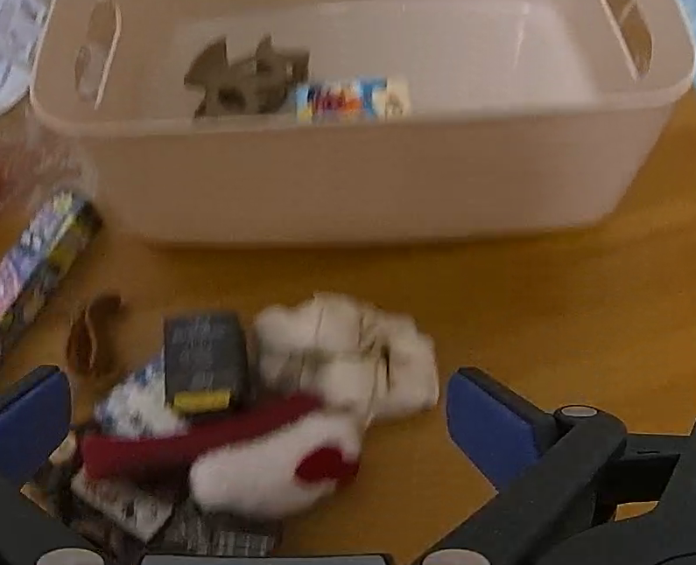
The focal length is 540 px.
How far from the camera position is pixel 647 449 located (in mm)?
83

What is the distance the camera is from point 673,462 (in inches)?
3.16

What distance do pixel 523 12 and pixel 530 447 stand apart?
346 mm

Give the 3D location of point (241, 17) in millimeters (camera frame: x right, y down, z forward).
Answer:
(-74, -190, 349)

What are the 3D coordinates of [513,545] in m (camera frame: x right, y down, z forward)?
(0.023, 0.035, 0.063)

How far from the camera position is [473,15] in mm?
344

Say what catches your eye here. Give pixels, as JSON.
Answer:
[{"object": "small printed box", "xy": [351, 97]}, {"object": "beige bin", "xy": [360, 171]}, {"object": "dark small packet", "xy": [205, 354]}, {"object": "wooden counter", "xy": [578, 311]}]

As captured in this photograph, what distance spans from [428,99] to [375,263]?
0.369 ft

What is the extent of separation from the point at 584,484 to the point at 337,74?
30.3 centimetres

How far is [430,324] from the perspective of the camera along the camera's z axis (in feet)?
0.89

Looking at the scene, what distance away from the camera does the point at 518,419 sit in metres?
0.10

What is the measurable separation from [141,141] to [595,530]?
199 millimetres

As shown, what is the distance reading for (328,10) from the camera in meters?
0.35

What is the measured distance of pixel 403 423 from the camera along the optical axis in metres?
0.26

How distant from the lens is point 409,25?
341 millimetres
